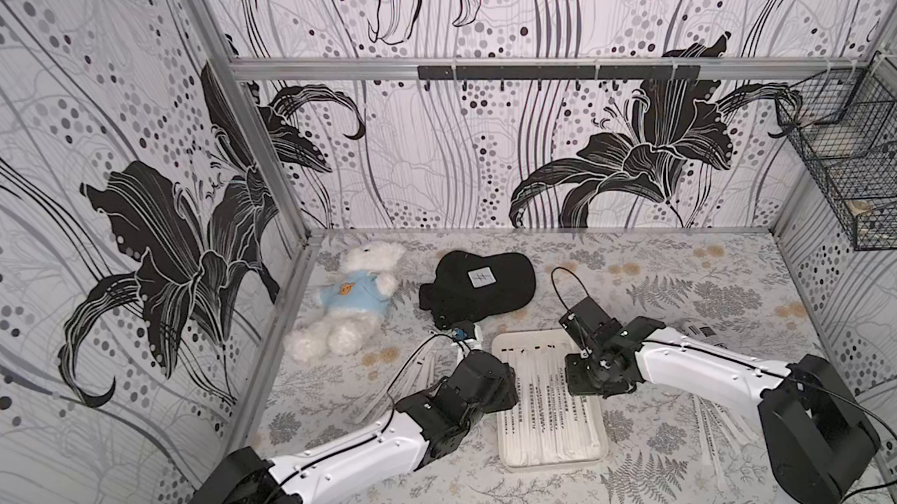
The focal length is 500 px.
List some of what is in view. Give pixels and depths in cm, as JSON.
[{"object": "white teddy bear blue shirt", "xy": [355, 302], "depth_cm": 101.8}, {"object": "black wire basket", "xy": [890, 160], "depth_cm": 90.6}, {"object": "black cap", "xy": [466, 287], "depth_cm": 108.7}]
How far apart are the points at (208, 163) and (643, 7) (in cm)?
82.1
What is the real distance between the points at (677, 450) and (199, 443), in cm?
85.0
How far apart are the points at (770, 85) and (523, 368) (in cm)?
73.8
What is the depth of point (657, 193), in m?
1.20
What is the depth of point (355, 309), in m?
1.00
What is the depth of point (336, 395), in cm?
96.8
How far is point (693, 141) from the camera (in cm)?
109.7
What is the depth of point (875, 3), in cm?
87.7
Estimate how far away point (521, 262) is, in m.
1.15
